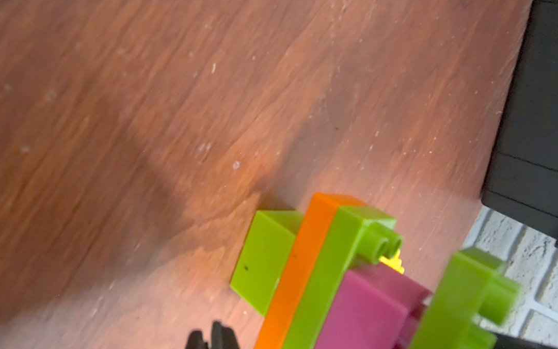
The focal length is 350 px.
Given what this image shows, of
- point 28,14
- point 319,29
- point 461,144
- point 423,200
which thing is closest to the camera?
point 28,14

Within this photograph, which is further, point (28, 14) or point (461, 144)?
point (461, 144)

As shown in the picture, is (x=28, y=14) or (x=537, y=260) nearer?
(x=28, y=14)

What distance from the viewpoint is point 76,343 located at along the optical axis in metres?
0.092

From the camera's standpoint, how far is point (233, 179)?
4.69 inches

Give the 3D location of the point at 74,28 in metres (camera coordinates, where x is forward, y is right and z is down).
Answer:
(0.062, -0.041, -0.028)

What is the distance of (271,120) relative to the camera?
0.123m

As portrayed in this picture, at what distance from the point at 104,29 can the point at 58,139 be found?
0.025 m

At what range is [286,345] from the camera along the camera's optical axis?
12.9cm

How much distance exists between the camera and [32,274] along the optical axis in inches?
2.94

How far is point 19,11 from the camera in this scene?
5.4cm

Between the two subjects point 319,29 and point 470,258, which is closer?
point 470,258

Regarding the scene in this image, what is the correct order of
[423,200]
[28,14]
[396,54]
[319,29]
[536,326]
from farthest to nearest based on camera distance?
[536,326] → [423,200] → [396,54] → [319,29] → [28,14]

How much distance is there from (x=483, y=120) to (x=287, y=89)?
0.331 metres

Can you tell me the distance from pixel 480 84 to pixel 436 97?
10.4 centimetres

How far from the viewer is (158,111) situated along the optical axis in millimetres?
85

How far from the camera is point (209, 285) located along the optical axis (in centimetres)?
13.1

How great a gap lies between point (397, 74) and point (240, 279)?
0.126 m

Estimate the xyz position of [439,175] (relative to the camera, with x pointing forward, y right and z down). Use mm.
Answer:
(336, 134, -1)

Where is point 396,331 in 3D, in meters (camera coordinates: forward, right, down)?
(0.111, 0.032, 0.041)

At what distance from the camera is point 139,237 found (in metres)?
0.096

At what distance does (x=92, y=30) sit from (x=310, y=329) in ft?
0.352
